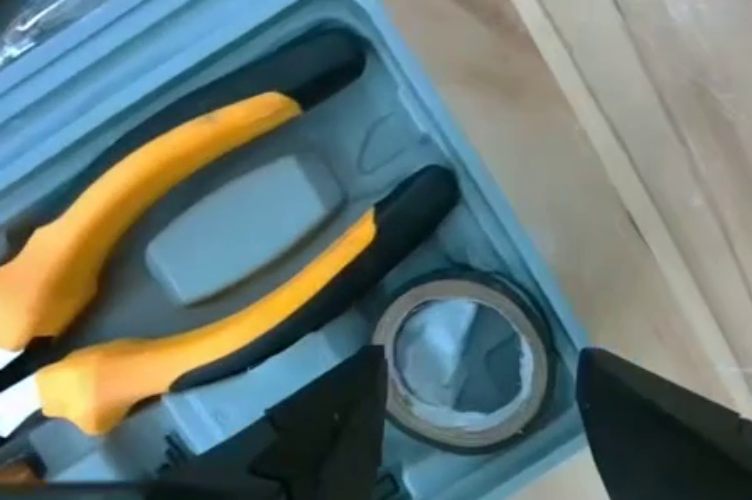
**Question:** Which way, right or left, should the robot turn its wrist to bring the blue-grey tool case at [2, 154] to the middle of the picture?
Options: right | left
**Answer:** left

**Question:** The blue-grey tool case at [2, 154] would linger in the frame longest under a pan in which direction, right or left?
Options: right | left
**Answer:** left

